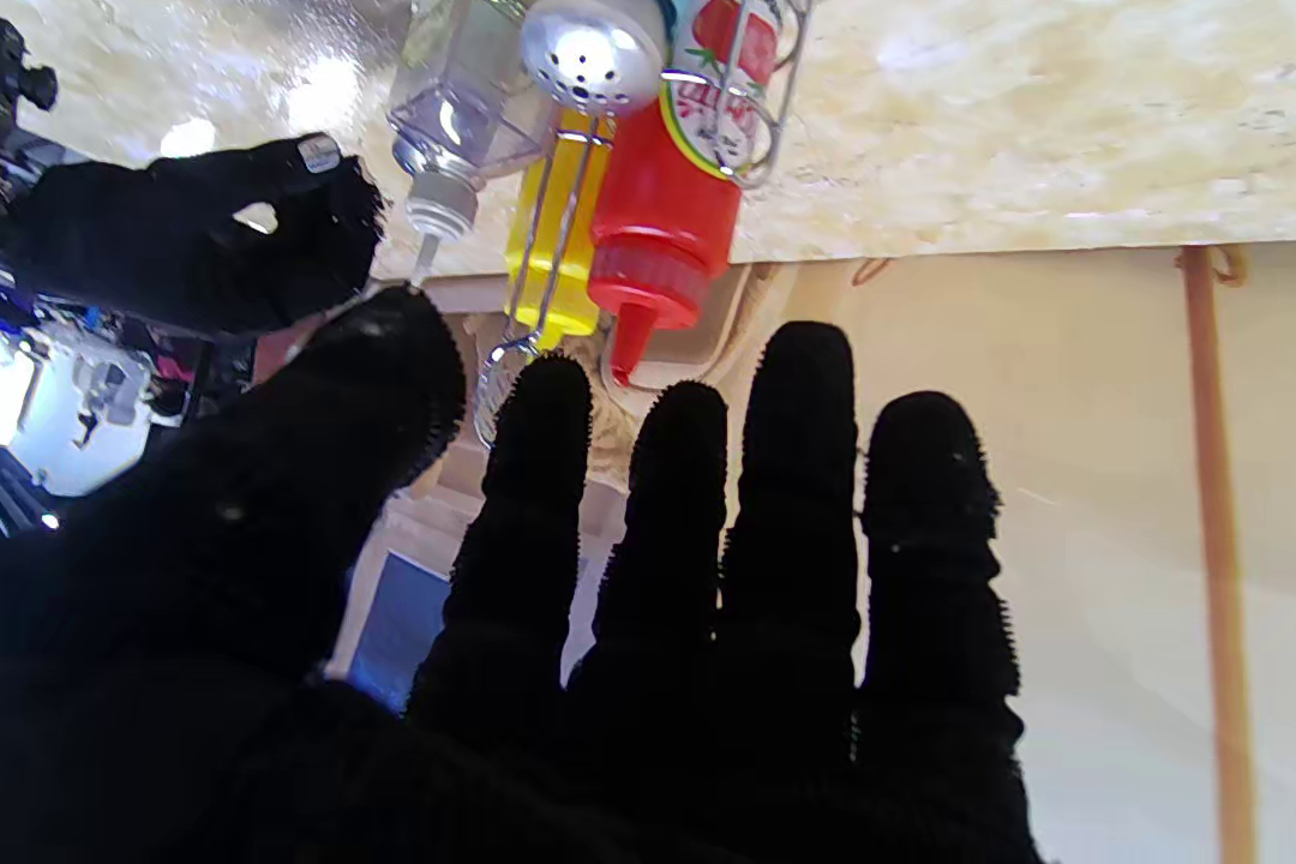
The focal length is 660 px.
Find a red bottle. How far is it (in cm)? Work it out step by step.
Location: (664, 223)
Edge pixels: (637, 364), (678, 147)
Apparent size = √((678 − 637)² + (364 − 147)²) = 221 px
Actual size ≈ 6.7 cm
Distance = focal length × actual size / apparent size = 660 × 6.7 / 221 = 20.0 cm
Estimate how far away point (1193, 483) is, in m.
0.327
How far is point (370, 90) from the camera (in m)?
0.390
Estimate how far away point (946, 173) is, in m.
0.330
